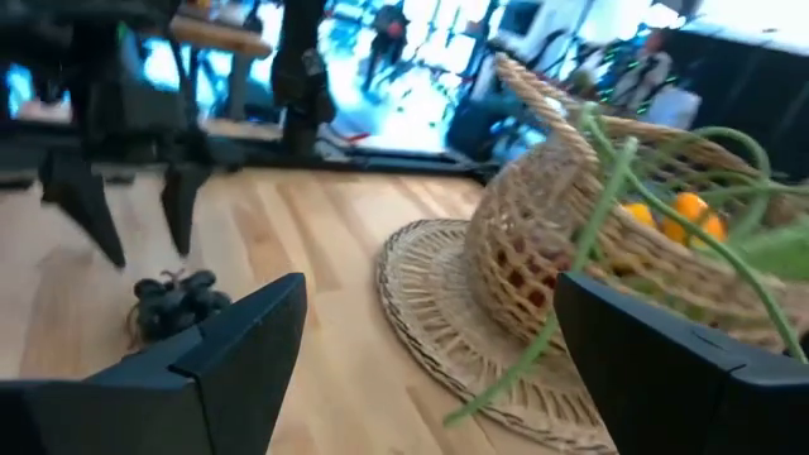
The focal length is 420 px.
Question: Would the basket at (594, 253) be left of centre in a horizontally flipped copy of this image?
Answer: yes

Question: In a list sorted by increasing x-coordinate, would an object exactly at the image centre come before or after the basket at (594, 253)?
Answer: before

